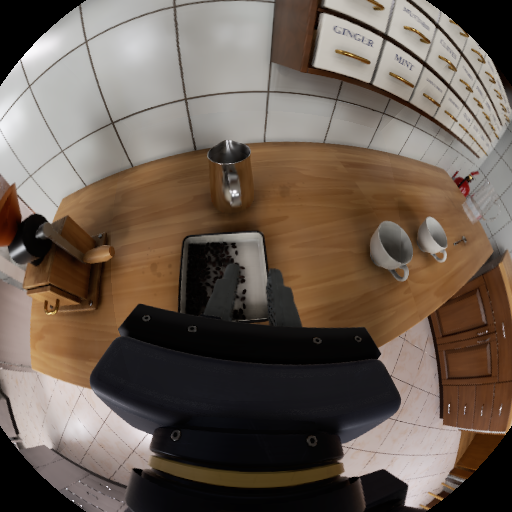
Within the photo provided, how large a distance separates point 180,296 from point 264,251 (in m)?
0.141

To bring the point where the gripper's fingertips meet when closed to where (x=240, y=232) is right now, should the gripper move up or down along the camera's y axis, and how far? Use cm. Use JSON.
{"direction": "up", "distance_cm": 5.5}

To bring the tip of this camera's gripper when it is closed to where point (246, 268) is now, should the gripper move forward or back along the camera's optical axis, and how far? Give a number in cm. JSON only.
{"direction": "forward", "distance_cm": 12.9}

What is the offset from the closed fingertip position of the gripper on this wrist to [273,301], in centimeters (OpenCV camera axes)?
(1.4, 1.1, -4.6)

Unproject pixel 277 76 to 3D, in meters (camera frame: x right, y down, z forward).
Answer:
(0.051, -0.425, 0.289)

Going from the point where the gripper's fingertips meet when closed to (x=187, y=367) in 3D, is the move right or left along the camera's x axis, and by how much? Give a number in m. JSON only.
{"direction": "left", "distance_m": 0.019}

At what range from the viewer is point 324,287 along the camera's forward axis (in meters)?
0.285

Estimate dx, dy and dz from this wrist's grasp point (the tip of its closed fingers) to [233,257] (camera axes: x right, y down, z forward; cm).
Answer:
(-3.4, -1.5, 13.7)

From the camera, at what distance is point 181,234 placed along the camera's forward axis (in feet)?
1.048

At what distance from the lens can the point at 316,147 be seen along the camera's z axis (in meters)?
0.472

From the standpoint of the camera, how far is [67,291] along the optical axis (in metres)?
0.194

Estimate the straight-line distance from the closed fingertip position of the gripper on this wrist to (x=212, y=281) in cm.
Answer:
13.1

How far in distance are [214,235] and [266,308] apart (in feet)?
0.460

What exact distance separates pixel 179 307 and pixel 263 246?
15.4cm

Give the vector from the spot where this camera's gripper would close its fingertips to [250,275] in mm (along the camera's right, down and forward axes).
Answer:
(-6, 13, 125)

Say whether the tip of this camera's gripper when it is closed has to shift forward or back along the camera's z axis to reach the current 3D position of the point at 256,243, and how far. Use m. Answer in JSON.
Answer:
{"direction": "forward", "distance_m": 0.150}

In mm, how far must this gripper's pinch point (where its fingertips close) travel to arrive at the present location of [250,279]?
123

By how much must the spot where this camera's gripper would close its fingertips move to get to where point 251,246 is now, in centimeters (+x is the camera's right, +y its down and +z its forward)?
(-0.5, -3.4, 14.7)

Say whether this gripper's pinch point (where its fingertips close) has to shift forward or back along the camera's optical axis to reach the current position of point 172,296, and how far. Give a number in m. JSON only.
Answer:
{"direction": "forward", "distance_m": 0.106}

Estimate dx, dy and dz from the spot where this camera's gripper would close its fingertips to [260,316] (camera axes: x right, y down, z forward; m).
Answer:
(0.009, 0.070, 0.097)
